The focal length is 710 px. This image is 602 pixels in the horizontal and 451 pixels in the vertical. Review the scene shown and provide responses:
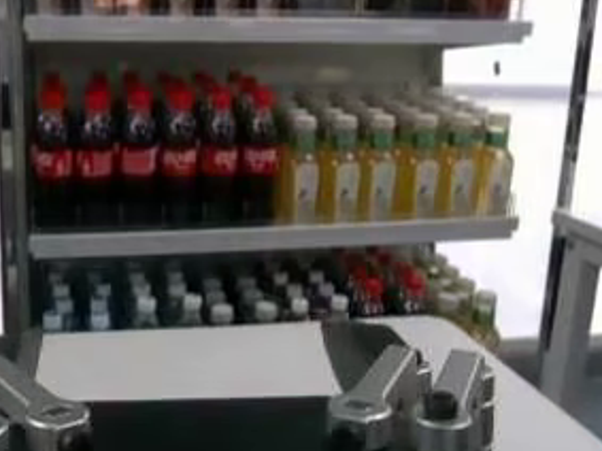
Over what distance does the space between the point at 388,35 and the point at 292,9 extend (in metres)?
0.168

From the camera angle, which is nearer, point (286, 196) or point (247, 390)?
point (247, 390)

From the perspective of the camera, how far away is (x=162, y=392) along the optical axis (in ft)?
1.842

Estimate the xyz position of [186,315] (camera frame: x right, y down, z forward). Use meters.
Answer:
(-0.202, 0.157, 1.223)

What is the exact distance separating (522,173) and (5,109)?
1.456 m

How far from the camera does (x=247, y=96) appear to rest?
4.088ft

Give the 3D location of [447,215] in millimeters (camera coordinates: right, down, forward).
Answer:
(259, -20, 1357)

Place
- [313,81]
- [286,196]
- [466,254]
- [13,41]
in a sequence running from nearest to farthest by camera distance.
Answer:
[13,41] < [286,196] < [313,81] < [466,254]

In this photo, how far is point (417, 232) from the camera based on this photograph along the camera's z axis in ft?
4.306

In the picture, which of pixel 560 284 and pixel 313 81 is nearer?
pixel 560 284

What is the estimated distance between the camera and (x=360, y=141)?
130.2 centimetres

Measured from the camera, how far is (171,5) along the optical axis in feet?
3.731

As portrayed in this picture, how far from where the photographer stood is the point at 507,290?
210.3 cm

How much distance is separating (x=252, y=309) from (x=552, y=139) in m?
1.120

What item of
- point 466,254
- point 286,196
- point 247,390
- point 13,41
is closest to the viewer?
point 247,390

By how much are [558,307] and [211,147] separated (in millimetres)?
638

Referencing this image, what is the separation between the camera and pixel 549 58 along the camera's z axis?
1.956 metres

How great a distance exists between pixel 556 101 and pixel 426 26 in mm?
887

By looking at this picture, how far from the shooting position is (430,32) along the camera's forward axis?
125.0cm

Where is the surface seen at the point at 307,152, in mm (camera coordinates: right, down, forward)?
(7, -128, 1240)

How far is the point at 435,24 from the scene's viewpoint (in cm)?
124.5

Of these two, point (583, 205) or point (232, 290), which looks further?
point (583, 205)

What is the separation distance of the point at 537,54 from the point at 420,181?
830 mm
